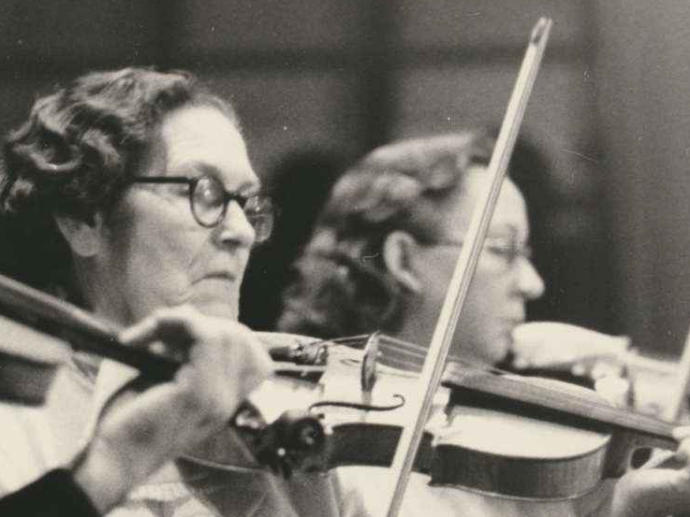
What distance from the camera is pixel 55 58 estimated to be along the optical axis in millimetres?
2266

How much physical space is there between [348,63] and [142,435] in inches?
28.7

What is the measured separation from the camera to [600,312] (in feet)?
7.40

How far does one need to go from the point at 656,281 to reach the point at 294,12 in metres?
0.78

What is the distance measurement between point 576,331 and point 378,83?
0.54 metres

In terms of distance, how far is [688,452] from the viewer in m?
2.20

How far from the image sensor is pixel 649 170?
2287 millimetres

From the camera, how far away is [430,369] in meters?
2.10

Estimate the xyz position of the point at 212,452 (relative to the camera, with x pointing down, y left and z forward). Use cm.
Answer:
(31, 22, 212)

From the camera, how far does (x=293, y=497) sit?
7.09 feet

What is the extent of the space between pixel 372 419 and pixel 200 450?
0.93 ft

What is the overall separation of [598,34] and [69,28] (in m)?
0.91

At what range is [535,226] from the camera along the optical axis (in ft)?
7.43

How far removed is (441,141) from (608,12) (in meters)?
0.37

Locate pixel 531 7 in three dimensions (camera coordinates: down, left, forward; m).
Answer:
(-0.43, -0.32, 2.31)

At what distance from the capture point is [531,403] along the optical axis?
2133 millimetres

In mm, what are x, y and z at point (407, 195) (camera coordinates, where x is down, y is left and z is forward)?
(-105, -106, 2249)

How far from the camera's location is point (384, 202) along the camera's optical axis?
2250mm
